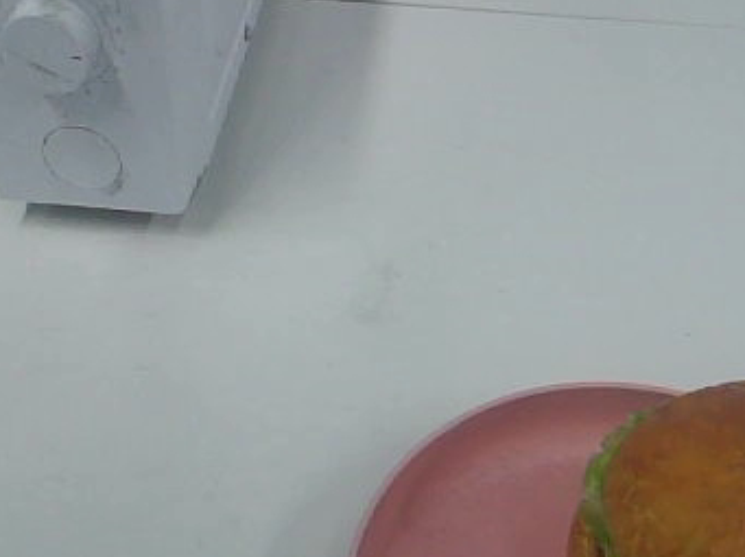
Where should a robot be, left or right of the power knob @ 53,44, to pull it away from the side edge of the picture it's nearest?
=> Right
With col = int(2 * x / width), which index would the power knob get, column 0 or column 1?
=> Column 0
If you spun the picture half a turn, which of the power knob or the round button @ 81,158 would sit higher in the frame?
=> The round button
